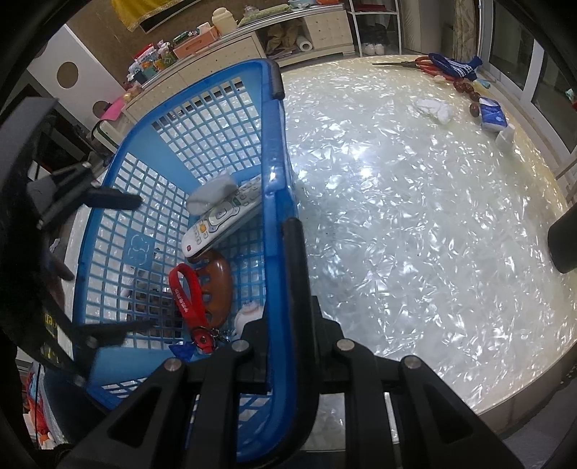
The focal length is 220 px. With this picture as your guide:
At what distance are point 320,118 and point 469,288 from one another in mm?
289

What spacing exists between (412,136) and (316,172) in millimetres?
141

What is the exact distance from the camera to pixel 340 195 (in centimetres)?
23.1

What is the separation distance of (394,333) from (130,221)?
0.262 metres

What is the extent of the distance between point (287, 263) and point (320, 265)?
5.78 inches

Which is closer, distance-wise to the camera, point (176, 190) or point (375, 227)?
point (375, 227)

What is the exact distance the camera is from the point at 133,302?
0.520 ft

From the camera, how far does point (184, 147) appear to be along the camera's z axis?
21.8 centimetres

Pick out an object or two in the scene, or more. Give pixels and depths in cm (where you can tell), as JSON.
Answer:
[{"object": "pale shimmering table", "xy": [414, 216], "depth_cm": 20.0}, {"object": "blue packet", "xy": [494, 117]}]

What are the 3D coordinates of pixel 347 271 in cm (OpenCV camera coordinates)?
(5.3, 2.3, 20.2)

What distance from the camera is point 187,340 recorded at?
0.200 metres

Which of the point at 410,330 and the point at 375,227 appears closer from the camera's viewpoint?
the point at 410,330

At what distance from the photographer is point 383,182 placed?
0.728 ft

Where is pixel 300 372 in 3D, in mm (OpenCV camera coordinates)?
(3, 38, 59)

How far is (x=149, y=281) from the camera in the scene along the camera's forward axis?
0.181 meters

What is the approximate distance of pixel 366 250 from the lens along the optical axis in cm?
20.4

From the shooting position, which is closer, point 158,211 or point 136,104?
point 158,211

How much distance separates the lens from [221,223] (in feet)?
0.695
